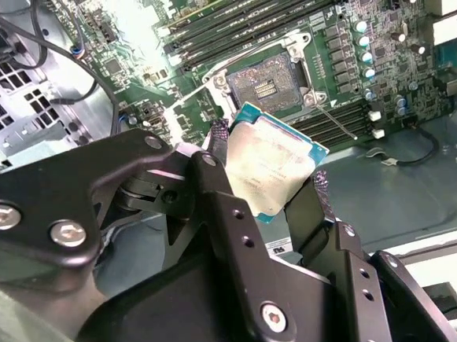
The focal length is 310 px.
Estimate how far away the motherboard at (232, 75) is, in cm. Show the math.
Real size: about 31.2 cm
Edges: (99, 75), (440, 75)
Size in pixels = 440 - 99 = 341 px
Depth = focal length * real size / size in pixels = 310 * 31.2 / 341 = 28.4 cm
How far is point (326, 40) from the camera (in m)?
0.267
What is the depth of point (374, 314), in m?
0.079
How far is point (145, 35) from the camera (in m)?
0.269
